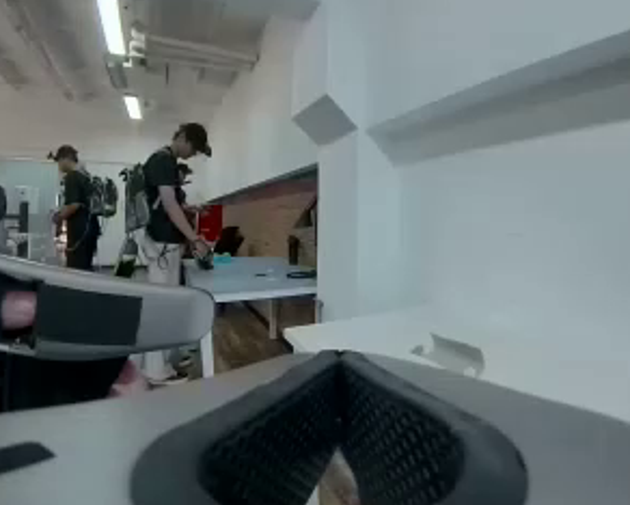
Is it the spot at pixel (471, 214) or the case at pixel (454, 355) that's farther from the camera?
spot at pixel (471, 214)
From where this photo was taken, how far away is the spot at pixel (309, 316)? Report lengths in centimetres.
234.9
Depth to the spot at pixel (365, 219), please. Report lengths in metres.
1.351
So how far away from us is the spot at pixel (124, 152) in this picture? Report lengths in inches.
200.9
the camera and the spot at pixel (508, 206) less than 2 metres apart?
yes
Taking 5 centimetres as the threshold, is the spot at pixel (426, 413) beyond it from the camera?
yes
